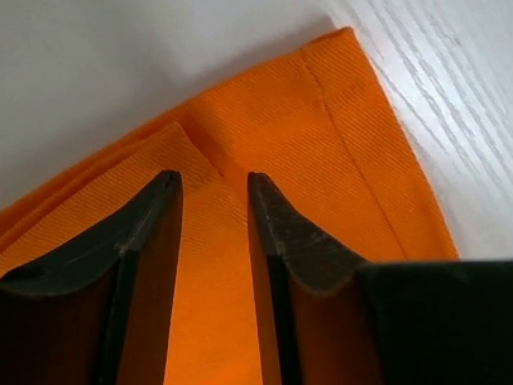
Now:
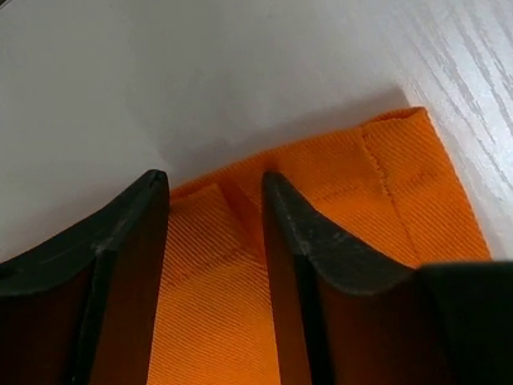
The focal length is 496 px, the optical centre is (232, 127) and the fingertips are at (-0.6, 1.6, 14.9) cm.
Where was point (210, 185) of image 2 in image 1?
[171, 123]
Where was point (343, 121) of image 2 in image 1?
[284, 47]
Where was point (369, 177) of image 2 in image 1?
[309, 95]
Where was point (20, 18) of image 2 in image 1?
out of view
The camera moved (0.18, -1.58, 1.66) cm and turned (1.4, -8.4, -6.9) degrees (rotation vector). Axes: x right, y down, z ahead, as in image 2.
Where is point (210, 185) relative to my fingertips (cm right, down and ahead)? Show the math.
In image 1: (171, 123)
Lens distortion: small
Without the rotation = (171, 123) rotated by (-1.4, 8.4, 6.9) degrees = (244, 132)
Parallax in y = 132 - 185 = -53 px
Pixels from centre = 132 - 127 = 5 px
Depth = (focal length * move down - pixels from centre * move ahead) / parallax = (496 * (-1.58) - 5 * 1.66) / (-53) = (-783.68 - 8.3) / (-53) = -791.98 / (-53) = 14.9 cm
Right of the camera = (x - centre x) * depth / focal length = (210 - 232) * 14.9 / 496 = -0.7 cm
Down from the camera = (y - centre y) * depth / focal length = (185 - 127) * 14.9 / 496 = 1.7 cm
From the fingertips = (right, down, depth) - fingertips = (-0.7, 1.7, 14.9) - (-0.6, 1.6, 14.9) = (-0.1, 0.1, 0.0) cm
Would closing now pinch that exact spot? yes
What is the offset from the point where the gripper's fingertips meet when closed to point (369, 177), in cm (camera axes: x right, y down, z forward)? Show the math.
In image 1: (309, 95)
Lens distortion: small
Without the rotation = (309, 95) rotated by (-1.4, 8.4, 6.9) degrees = (388, 121)
Parallax in y = 121 - 177 = -56 px
Pixels from centre = 121 - 127 = -6 px
Depth = (focal length * move down - pixels from centre * move ahead) / parallax = (496 * (-1.58) - (-6) * 1.66) / (-56) = (-783.68 - (-9.96)) / (-56) = -773.72 / (-56) = 13.8 cm
Right of the camera = (x - centre x) * depth / focal length = (369 - 232) * 13.8 / 496 = 3.8 cm
Down from the camera = (y - centre y) * depth / focal length = (177 - 127) * 13.8 / 496 = 1.4 cm
From the fingertips = (right, down, depth) - fingertips = (3.8, 1.4, 13.8) - (-0.6, 1.6, 14.9) = (4.4, -0.2, -1.1) cm
Would closing now pinch that exact spot? maybe
